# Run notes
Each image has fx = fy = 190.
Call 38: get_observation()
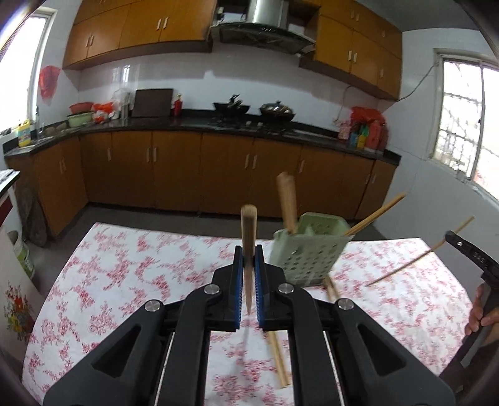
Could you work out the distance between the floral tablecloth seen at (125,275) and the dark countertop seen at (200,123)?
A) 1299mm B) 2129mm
A
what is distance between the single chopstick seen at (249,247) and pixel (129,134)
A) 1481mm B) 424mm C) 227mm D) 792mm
A
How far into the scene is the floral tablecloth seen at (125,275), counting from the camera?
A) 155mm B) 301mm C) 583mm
B
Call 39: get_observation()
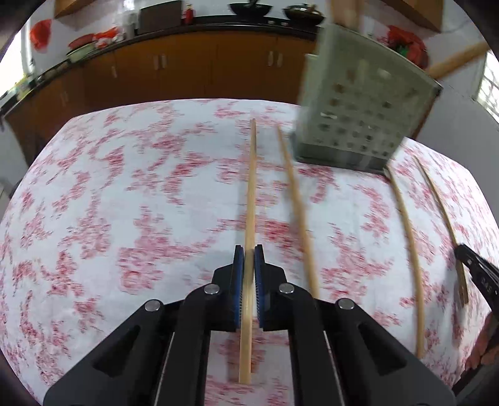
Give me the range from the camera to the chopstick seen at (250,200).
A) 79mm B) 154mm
B
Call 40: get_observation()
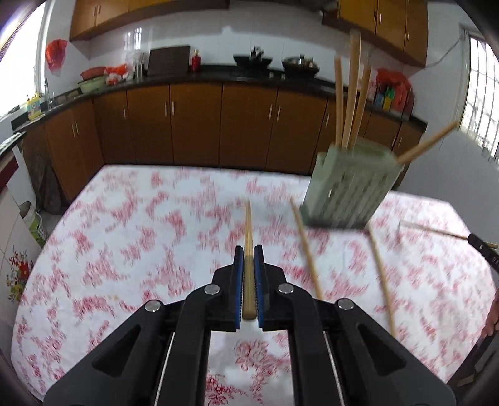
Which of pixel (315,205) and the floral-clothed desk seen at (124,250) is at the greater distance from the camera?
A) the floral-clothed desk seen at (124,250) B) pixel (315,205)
B
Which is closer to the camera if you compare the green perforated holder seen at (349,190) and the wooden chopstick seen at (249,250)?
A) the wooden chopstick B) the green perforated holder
A
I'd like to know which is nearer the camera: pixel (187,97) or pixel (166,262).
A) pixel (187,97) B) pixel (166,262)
B
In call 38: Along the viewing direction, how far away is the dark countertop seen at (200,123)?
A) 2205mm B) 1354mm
B
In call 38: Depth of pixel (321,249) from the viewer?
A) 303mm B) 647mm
A
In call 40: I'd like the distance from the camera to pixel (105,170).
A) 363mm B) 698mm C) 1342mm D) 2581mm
A
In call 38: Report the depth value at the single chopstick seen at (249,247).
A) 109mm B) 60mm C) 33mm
A
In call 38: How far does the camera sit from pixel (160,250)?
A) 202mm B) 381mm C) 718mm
B
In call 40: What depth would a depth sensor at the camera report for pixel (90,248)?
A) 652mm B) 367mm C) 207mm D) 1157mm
C
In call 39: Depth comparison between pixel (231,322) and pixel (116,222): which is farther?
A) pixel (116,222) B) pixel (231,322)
A
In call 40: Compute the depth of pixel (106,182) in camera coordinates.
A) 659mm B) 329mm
B
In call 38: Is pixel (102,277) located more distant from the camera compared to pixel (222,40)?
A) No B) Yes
A
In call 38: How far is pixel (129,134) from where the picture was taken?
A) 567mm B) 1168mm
B
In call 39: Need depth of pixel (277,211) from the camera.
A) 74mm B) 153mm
B
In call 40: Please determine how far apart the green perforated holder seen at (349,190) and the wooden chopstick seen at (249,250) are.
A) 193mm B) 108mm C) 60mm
A
